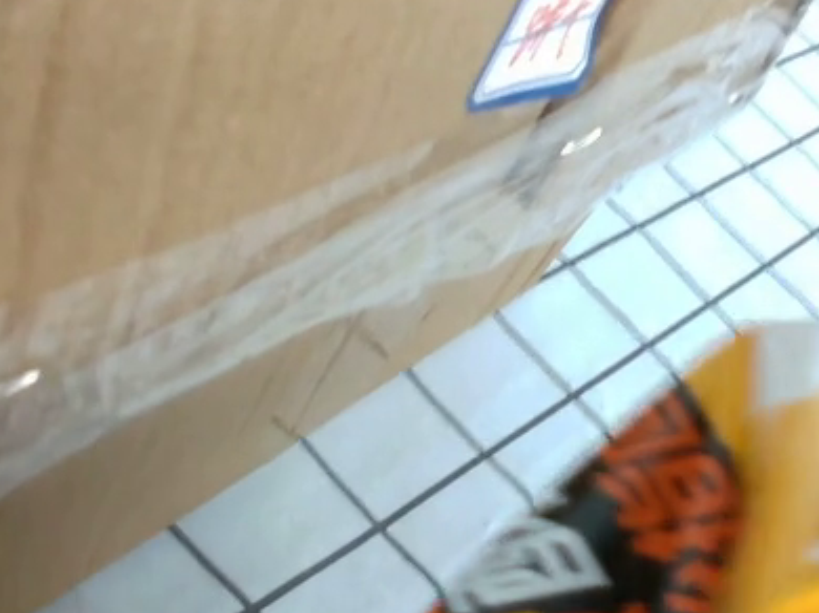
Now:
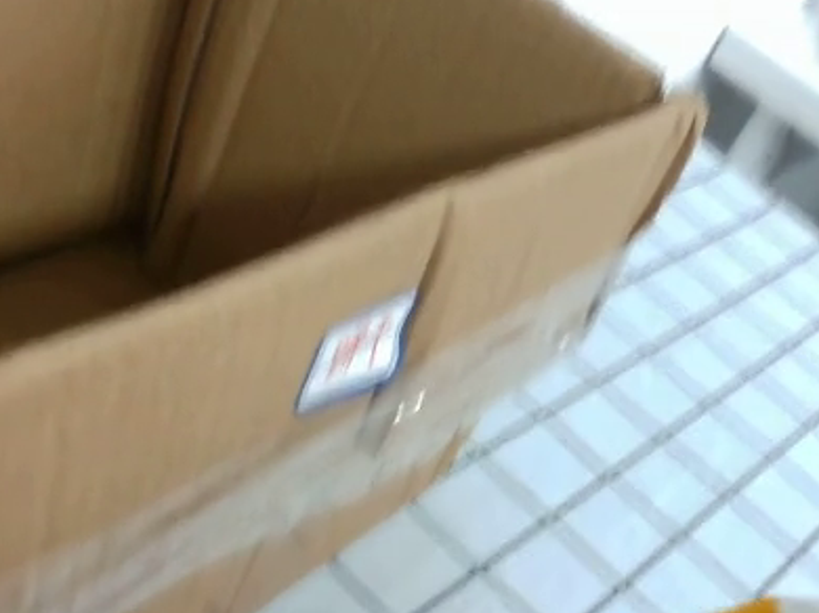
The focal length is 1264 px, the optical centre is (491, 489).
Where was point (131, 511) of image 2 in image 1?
[262, 207]
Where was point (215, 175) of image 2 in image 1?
out of view
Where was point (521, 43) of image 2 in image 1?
out of view
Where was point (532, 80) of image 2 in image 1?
out of view
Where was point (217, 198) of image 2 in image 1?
out of view
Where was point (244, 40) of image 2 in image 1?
out of view
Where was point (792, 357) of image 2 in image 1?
out of view
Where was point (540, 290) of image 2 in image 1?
[738, 10]
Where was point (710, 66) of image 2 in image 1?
out of view
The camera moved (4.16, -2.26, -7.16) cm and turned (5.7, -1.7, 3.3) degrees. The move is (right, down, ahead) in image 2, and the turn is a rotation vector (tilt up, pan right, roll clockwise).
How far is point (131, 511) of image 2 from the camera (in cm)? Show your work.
In image 1: (262, 207)
Lens distortion: small
Corrected for the turn = (262, 207) rotated by (-5.7, 1.7, -3.3) degrees = (292, 350)
Parallax in x = 292 - 131 = 161 px
Pixels from centre = 292 - 491 = -199 px
Depth = (focal length * move right - pixels from centre * move ahead) / parallax = (1264 * 4.16 - (-199) * (-7.16)) / 161 = (5258.24 - 1424.84) / 161 = 3833.4 / 161 = 23.8 cm
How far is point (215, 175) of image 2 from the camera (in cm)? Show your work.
In image 1: out of view, so can't triangulate
Depth by eye ~ 45.6 cm
